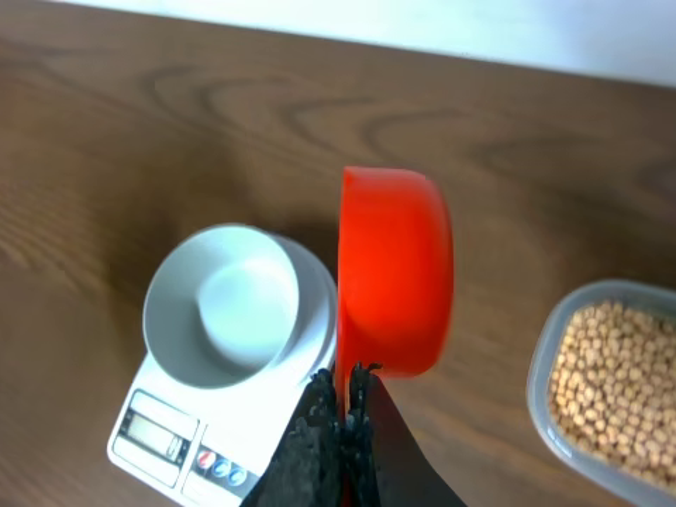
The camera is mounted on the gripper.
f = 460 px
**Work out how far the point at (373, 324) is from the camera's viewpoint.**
10 centimetres

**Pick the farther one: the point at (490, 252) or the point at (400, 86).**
The point at (400, 86)

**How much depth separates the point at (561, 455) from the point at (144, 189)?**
23 centimetres

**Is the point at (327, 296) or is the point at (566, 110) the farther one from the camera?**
The point at (566, 110)

